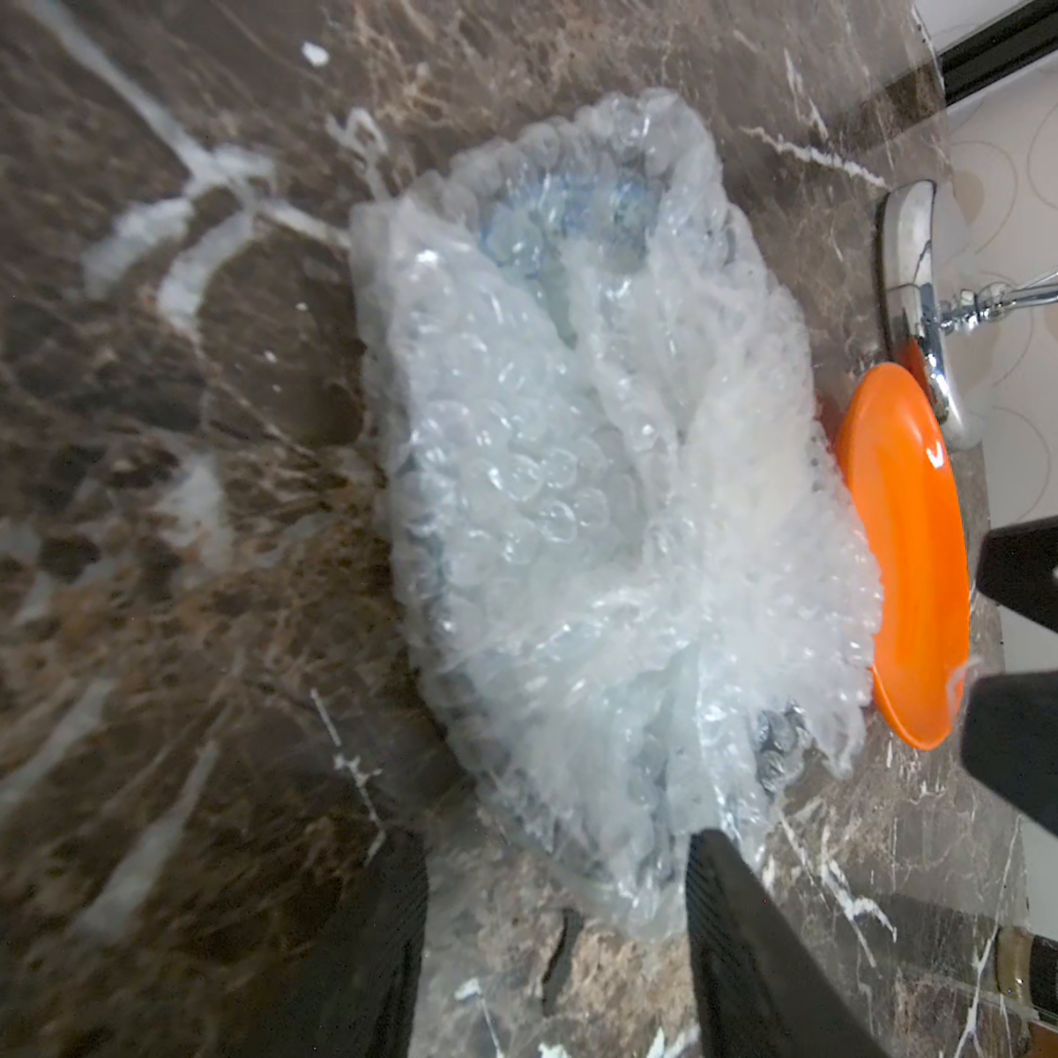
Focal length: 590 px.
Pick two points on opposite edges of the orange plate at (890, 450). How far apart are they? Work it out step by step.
Real span ≈ 15.0 cm
Edges: (879, 366), (940, 743)
Apparent span = √((940 − 879)² + (743 − 366)²) = 382 px
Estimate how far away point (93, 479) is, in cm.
7.6
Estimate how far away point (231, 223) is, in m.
0.090
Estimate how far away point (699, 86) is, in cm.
19.6
